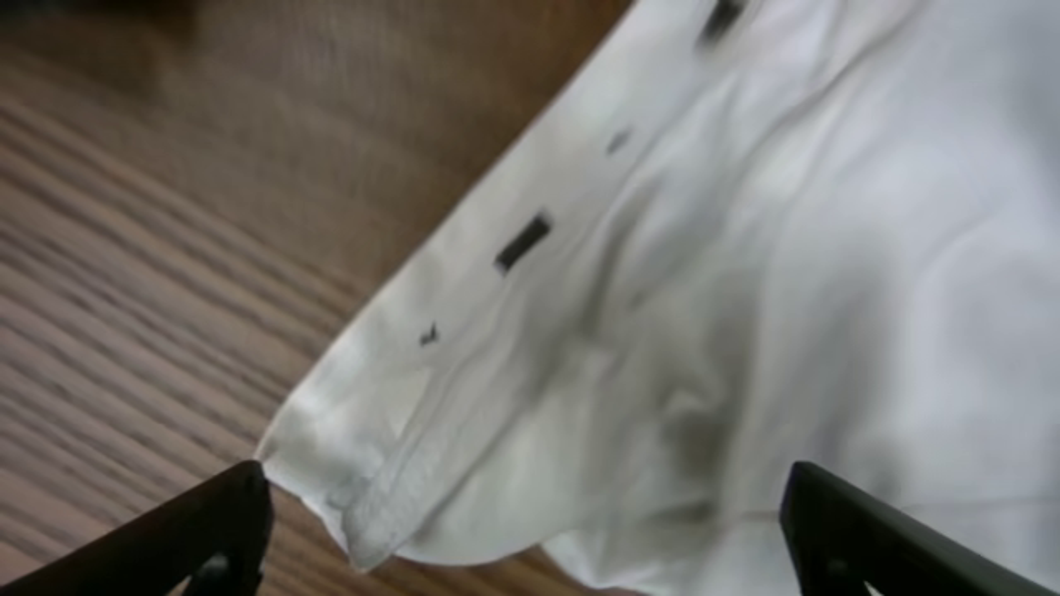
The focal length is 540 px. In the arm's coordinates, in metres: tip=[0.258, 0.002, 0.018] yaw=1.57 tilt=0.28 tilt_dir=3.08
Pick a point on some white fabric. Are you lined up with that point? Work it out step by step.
White fabric: at (779, 305)
Spot straight below the gripper: (524, 434)
Offset right in the picture: about 0.057 m
Offset up in the picture: about 0.028 m
Picture right, in the arm's axes = (cos(yaw), sin(yaw)) = (cos(1.57), sin(1.57)) = (0.001, 1.000)
Picture up, in the arm's axes = (-sin(yaw), cos(yaw)) = (-1.000, 0.001)
Move = offset right * picture right + offset up * picture up = 0.057 * (0.001, 1.000) + 0.028 * (-1.000, 0.001) = (-0.028, 0.057) m
New position = tip + move = (0.258, 0.002) + (-0.028, 0.057) = (0.230, 0.059) m
Distance to move = sqrt((-0.028)^2 + 0.057^2) = 0.064 m
Lined up (within 0.02 m)? 0.064 >= 0.02, so no
